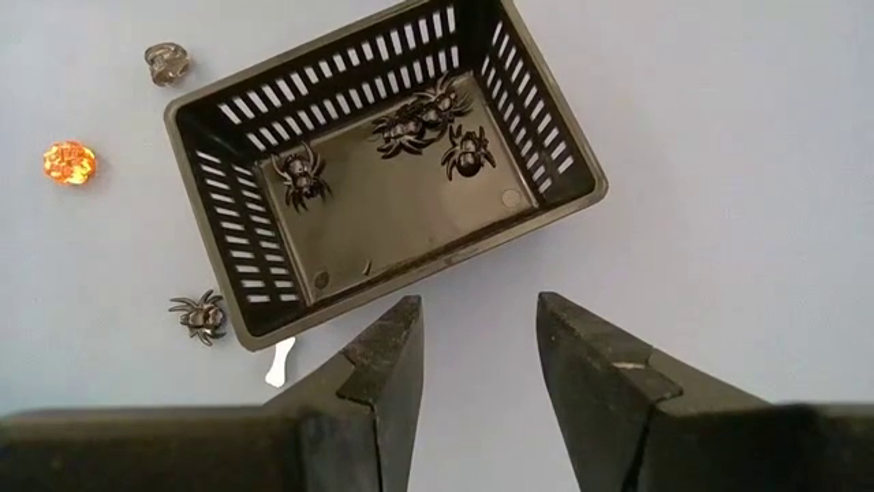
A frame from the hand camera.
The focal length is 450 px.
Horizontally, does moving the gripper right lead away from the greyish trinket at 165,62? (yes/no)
yes
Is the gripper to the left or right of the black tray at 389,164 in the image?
right
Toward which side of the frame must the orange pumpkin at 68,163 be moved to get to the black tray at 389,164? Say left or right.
right
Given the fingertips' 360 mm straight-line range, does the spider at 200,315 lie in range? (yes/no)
yes
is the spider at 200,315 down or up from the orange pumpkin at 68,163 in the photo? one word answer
down
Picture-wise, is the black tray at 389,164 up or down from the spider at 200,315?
up
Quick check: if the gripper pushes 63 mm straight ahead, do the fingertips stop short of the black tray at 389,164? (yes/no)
yes
